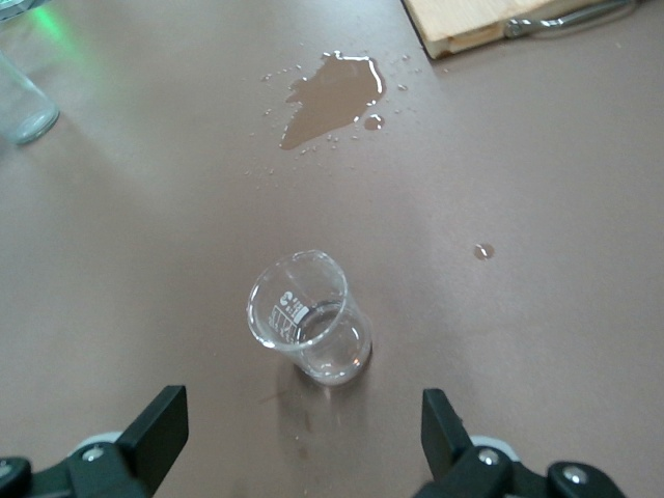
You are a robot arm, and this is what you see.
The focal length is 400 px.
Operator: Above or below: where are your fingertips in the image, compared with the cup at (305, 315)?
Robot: below
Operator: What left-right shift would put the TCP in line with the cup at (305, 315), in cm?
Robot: 0.6 to the left
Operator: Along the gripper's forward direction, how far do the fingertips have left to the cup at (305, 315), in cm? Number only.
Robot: 7.5
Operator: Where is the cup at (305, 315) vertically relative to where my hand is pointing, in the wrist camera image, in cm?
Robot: 1.3 up
